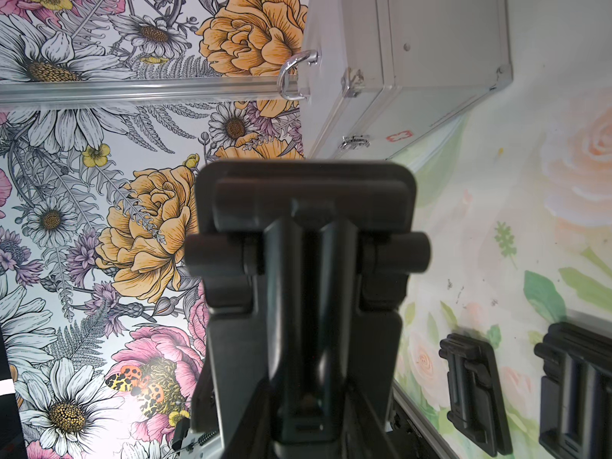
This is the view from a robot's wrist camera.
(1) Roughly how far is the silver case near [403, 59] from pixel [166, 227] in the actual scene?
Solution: 67.5 cm
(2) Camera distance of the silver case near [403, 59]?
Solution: 23.0 cm
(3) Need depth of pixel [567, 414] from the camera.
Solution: 19.7 cm
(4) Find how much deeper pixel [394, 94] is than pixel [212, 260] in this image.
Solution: 17.3 cm
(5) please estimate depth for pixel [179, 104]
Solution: 68.8 cm
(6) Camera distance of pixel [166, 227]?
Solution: 70.0 cm
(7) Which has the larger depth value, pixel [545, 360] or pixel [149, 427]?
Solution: pixel [149, 427]
